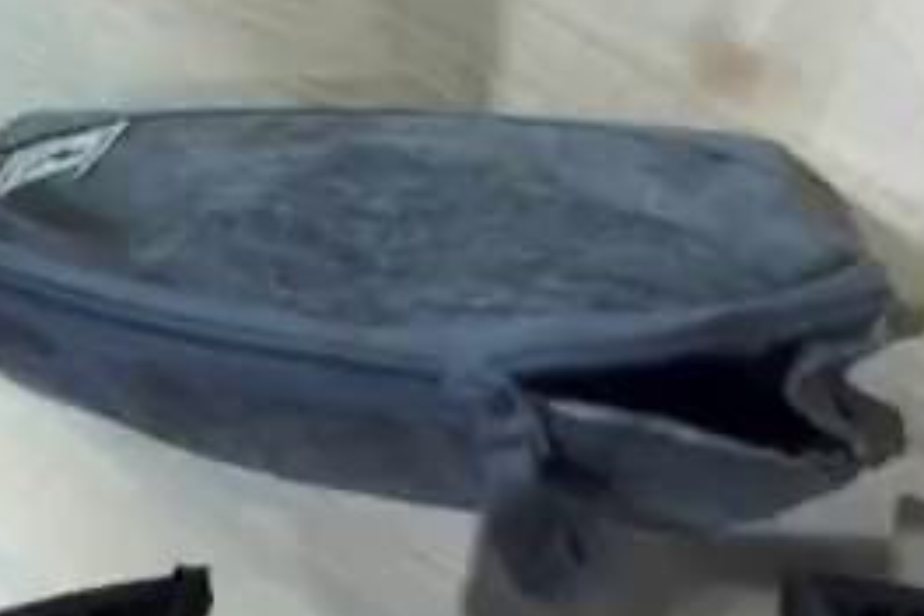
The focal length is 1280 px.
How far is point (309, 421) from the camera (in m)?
0.23
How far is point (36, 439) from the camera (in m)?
0.36
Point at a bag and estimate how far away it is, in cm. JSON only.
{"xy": [516, 316], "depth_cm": 20.9}
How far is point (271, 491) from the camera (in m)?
0.34
